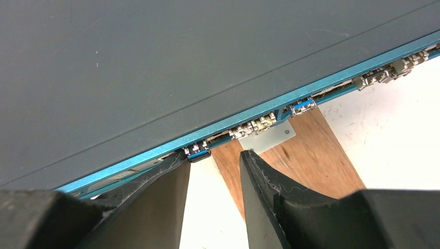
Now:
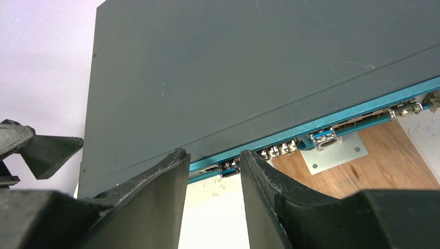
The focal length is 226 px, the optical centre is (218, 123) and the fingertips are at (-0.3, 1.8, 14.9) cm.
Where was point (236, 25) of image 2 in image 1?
out of view
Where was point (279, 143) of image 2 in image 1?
[259, 116]
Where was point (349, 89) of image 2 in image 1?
[329, 56]
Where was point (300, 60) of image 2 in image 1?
[274, 26]
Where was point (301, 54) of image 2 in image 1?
[274, 20]
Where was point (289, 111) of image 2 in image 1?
[269, 80]
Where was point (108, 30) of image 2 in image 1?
out of view
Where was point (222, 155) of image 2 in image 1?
[193, 135]
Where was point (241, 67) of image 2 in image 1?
[206, 32]
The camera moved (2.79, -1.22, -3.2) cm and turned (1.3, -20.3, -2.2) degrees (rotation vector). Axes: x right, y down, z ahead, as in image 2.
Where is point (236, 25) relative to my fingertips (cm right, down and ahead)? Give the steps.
In image 1: out of view, so can't triangulate
Depth: about 18.9 cm
Right of the camera = (x - centre x) * depth / focal length = (236 - 218) * 18.9 / 226 = 1.5 cm
Down from the camera = (y - centre y) * depth / focal length = (25 - 123) * 18.9 / 226 = -8.2 cm
From the fingertips = (right, down, depth) - fingertips = (1.5, -8.2, 18.9) - (-0.3, 1.8, 14.9) = (1.8, -10.0, 4.0) cm
Is that point where the fingertips would close? no
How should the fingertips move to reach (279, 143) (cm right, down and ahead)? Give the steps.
In image 1: (259, 116)
Lens distortion: small
Corrected for the turn = (259, 116) rotated by (-1.3, 20.3, 2.2) degrees = (352, 124)
Parallax in x = 352 - 279 = 73 px
Pixels from centre = 352 - 218 = 134 px
Depth = (focal length * move right - pixels from centre * move ahead) / parallax = (226 * 2.79 - 134 * (-3.2)) / 73 = (630.54 - (-428.8)) / 73 = 1059.34 / 73 = 14.5 cm
Right of the camera = (x - centre x) * depth / focal length = (279 - 218) * 14.5 / 226 = 3.9 cm
Down from the camera = (y - centre y) * depth / focal length = (143 - 123) * 14.5 / 226 = 1.3 cm
From the fingertips = (right, down, depth) - fingertips = (3.9, 1.3, 14.5) - (-0.3, 1.8, 14.9) = (4.2, -0.5, -0.4) cm
Is that point where the fingertips would close? maybe
